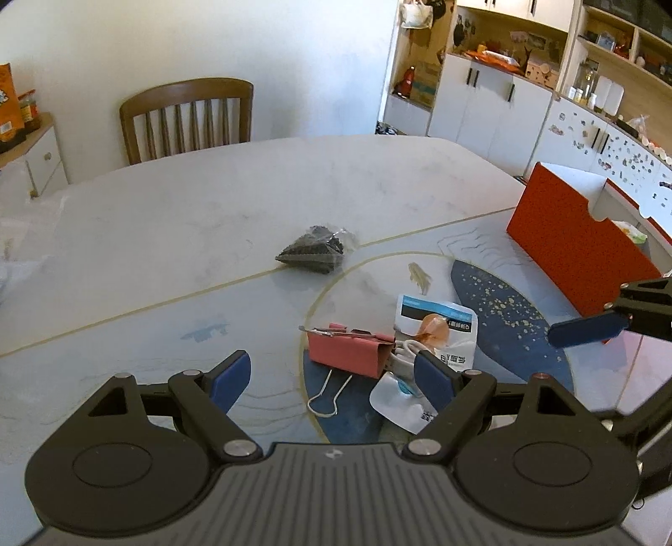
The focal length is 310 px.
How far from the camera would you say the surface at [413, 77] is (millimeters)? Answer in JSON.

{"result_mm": 2366}

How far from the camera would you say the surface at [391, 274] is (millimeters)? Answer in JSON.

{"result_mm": 285}

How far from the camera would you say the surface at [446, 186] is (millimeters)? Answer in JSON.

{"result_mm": 442}

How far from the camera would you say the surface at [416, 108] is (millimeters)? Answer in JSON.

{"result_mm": 2472}

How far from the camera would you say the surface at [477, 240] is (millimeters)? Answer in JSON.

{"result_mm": 349}

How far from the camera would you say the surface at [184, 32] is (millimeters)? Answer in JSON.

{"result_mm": 677}

